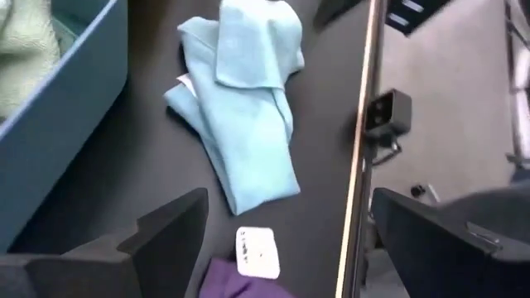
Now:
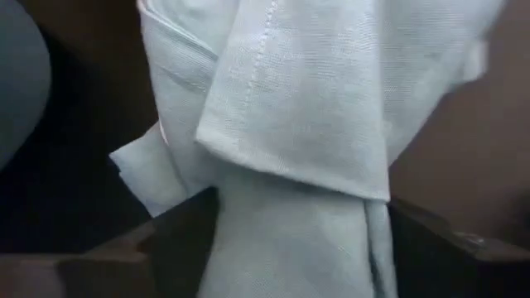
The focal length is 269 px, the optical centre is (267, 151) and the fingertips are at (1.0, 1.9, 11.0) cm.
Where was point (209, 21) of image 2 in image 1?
[209, 36]
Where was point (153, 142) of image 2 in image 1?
[182, 87]
